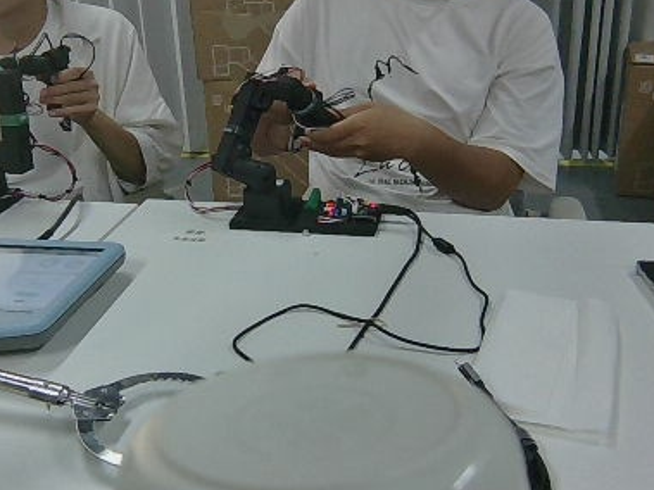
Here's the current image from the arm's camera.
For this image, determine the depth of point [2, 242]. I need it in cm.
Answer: About 98.7 cm
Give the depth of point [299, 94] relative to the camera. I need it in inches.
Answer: About 46.1 in
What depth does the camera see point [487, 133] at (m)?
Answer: About 1.387 m
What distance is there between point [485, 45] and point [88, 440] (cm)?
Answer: About 98.8 cm
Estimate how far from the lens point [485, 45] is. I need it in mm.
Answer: About 1381 mm
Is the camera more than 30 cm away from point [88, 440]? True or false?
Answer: True
